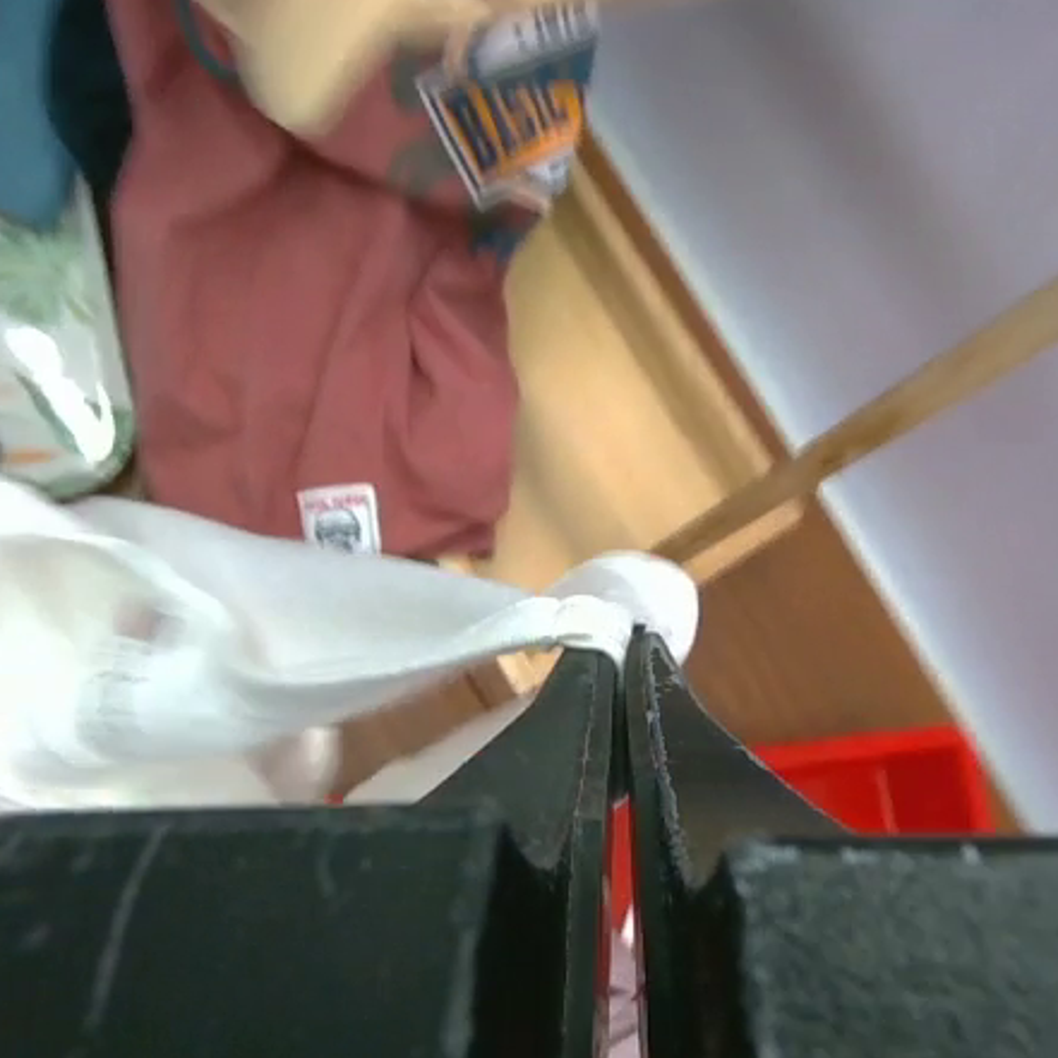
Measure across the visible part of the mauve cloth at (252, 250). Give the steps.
True size: about 17.9 cm
Endpoints: (117, 257), (472, 241)
Size in pixels = sqrt((472 - 117)^2 + (257 - 241)^2) = 355 px
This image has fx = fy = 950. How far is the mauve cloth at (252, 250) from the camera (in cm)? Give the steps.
Distance = focal length * true size / size in pixels = 950 * 17.9 / 355 = 47.9 cm
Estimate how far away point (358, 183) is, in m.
0.482
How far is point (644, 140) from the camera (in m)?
0.747
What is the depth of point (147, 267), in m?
0.447
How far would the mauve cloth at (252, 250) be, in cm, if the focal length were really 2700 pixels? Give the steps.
Distance = focal length * true size / size in pixels = 2700 * 17.9 / 355 = 136.1 cm
